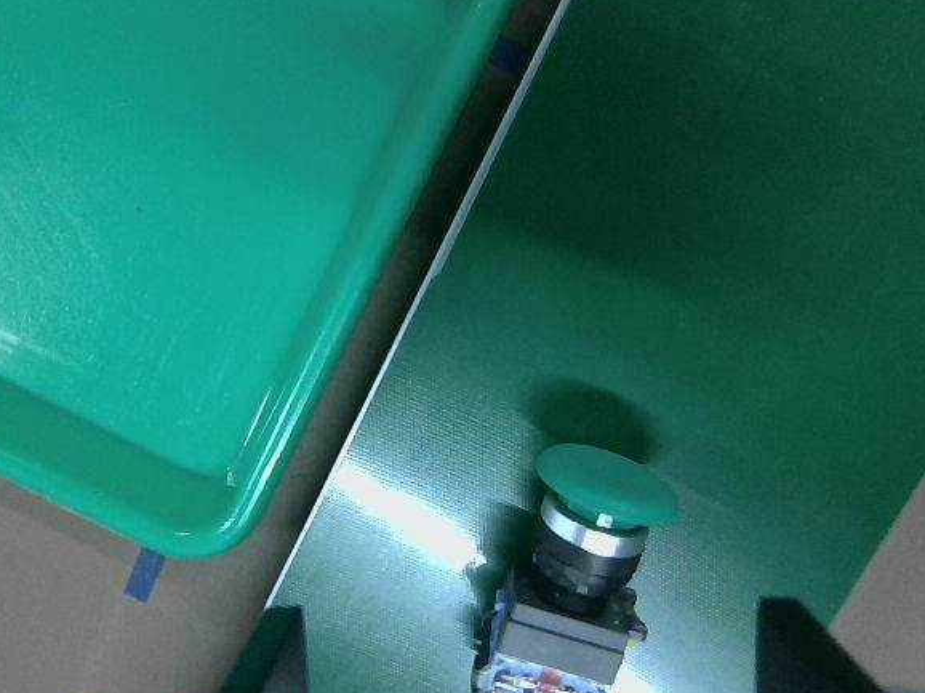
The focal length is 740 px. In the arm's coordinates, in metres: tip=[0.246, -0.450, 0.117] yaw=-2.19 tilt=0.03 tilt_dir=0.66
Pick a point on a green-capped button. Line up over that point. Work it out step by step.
Green-capped button: at (612, 490)
Spot straight below the gripper: (517, 526)
Offset right in the picture ~ 0.024 m
Offset up in the picture ~ 0.017 m
Picture right, in the arm's axes = (cos(yaw), sin(yaw)) = (cos(-2.19), sin(-2.19)) = (-0.580, -0.814)
Picture up, in the arm's axes = (-sin(yaw), cos(yaw)) = (0.814, -0.580)
Move = offset right * picture right + offset up * picture up = 0.024 * (-0.580, -0.814) + 0.017 * (0.814, -0.580) = (0.000, -0.029) m
Goal = tip + move = (0.246, -0.450) + (0.000, -0.029) = (0.246, -0.479) m
Length of the move = sqrt(0.000**2 + (-0.029)**2) = 0.029 m
Lined up to begin with (within 0.02 m)? 0.029 >= 0.02, so no
